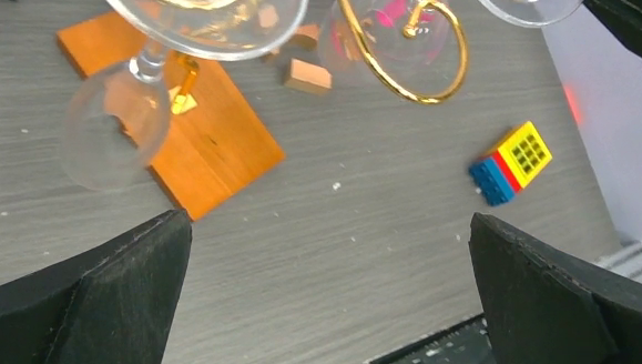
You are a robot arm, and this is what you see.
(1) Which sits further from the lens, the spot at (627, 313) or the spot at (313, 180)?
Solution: spot at (313, 180)
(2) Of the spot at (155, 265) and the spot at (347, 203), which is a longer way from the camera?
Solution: spot at (347, 203)
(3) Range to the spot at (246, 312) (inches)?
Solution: 18.4
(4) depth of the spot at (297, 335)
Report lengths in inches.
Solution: 19.0
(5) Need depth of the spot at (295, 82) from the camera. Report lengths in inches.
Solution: 21.3
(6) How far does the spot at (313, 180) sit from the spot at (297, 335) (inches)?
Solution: 6.5
